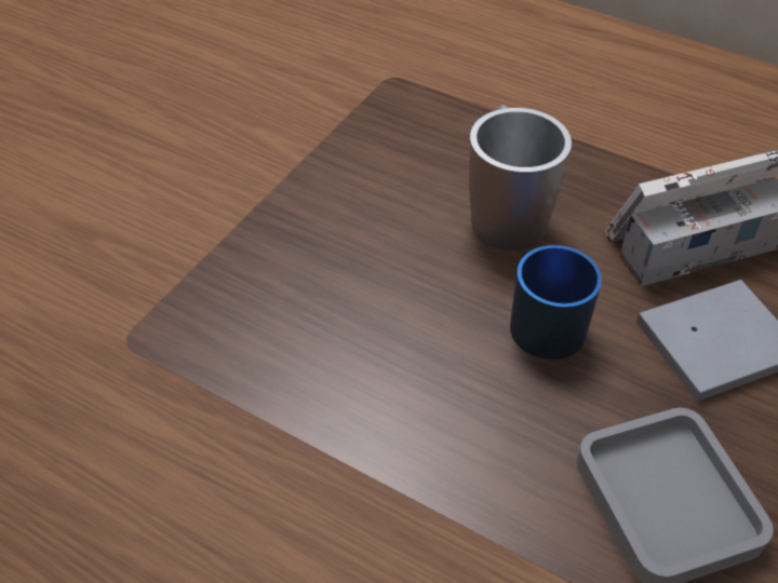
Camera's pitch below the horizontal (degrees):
48
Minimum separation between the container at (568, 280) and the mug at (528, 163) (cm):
5.2
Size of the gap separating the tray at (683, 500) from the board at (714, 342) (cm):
2.4
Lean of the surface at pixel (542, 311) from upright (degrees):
0
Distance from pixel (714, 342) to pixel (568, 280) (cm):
12.1
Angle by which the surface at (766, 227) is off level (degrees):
90
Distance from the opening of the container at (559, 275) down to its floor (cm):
6.2
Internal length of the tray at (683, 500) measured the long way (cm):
9.9
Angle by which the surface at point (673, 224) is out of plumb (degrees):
90
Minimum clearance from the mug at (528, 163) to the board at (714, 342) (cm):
11.1
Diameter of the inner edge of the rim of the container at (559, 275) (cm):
5.7
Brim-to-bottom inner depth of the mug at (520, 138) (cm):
9.1
